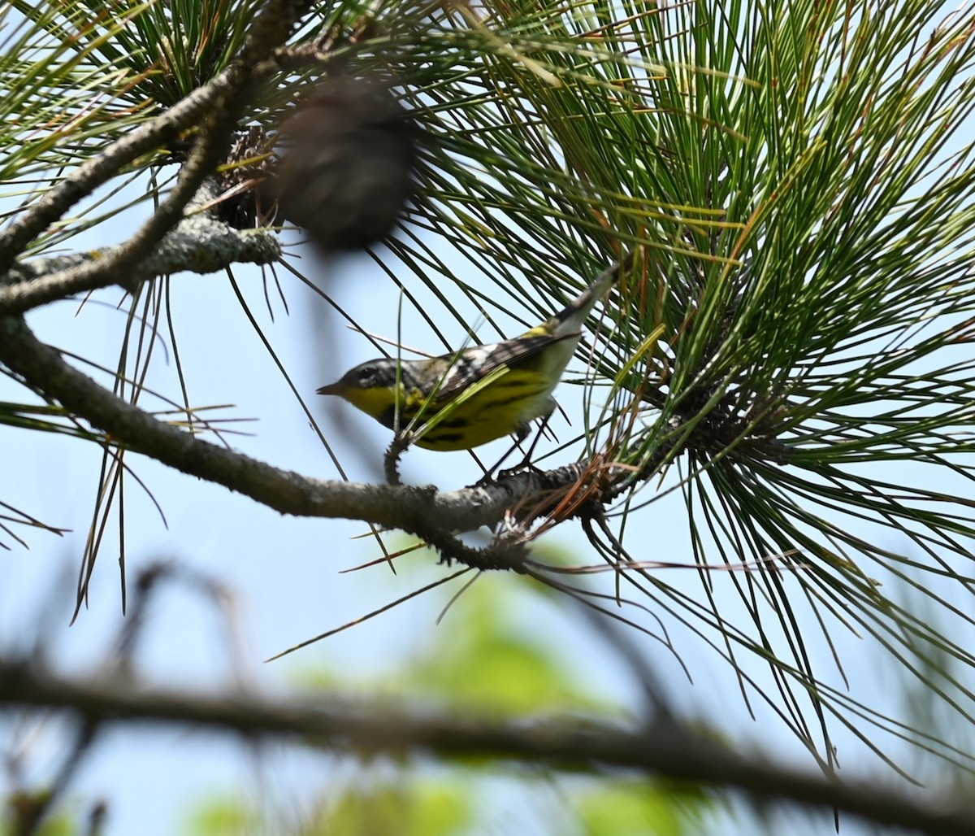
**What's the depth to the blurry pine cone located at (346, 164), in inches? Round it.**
The blurry pine cone located at (346, 164) sits about 16 in away.

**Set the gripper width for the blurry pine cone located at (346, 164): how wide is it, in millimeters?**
Looks like 45 mm.

